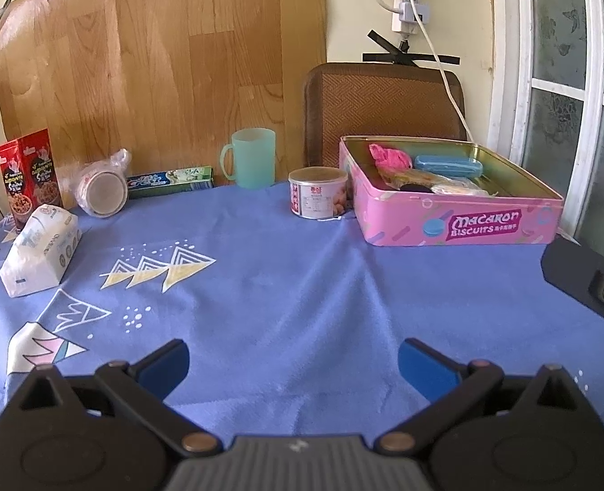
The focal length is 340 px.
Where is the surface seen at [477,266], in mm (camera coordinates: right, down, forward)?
(201, 22, 345)

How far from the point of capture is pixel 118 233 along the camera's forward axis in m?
0.439

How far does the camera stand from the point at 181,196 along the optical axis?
0.565 metres

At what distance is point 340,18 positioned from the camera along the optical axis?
545mm

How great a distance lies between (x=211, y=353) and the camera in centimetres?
24.9

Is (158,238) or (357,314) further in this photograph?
(158,238)

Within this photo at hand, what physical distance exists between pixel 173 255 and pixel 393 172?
355mm

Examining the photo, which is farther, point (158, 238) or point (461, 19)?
point (461, 19)

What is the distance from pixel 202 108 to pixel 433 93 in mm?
471

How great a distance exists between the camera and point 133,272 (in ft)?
1.129

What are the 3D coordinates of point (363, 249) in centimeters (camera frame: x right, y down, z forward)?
(6.9, 0.4, 37.2)

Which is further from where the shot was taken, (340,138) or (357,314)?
(340,138)

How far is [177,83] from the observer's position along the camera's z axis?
56.3 cm

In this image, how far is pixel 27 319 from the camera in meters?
0.262

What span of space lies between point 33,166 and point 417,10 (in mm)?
754

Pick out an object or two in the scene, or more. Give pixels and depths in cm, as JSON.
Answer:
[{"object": "pink tin", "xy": [461, 225], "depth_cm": 36.8}, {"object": "small can", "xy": [318, 192], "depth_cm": 43.6}]

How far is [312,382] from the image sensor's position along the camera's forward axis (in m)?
0.227

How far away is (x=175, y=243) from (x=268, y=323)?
0.194 meters
